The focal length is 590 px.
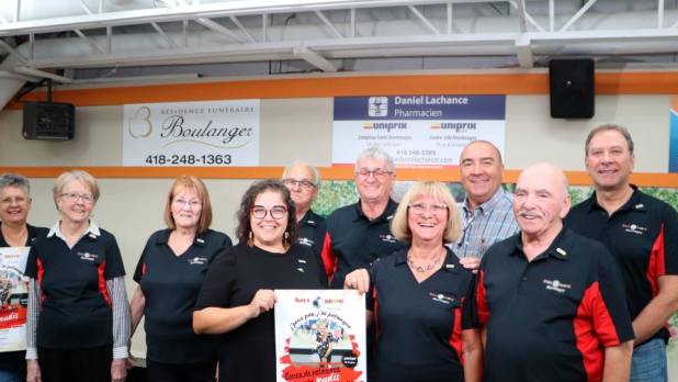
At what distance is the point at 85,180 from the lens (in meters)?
2.73

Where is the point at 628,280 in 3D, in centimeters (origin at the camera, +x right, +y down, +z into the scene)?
(111, 34, 229)

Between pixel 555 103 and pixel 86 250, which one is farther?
pixel 555 103

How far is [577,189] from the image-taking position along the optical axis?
4.96 m

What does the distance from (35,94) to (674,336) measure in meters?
6.66

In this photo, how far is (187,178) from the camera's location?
2657 millimetres

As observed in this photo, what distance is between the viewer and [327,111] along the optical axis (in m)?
5.50

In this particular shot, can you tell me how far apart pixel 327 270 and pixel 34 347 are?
1.42 metres

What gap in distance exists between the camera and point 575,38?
4211 millimetres

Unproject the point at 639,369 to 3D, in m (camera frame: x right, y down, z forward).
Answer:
(1.14, 0.68, 2.27)

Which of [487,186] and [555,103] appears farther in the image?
[555,103]

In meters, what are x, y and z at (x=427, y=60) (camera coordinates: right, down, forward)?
(0.79, -1.16, 5.31)

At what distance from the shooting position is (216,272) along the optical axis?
6.73ft

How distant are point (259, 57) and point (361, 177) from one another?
2939 mm

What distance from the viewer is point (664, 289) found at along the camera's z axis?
7.40 feet

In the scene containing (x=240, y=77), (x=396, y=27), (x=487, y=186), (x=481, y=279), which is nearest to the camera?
(x=481, y=279)

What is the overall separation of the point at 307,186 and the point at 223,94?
2.94 metres

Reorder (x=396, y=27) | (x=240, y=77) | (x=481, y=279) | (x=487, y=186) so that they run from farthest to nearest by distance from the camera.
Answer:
(x=240, y=77) > (x=396, y=27) > (x=487, y=186) > (x=481, y=279)

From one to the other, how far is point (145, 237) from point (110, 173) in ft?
2.54

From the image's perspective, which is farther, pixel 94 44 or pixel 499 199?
pixel 94 44

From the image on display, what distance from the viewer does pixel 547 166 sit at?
6.48ft

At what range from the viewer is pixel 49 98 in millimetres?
6173

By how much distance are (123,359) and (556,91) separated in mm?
3787
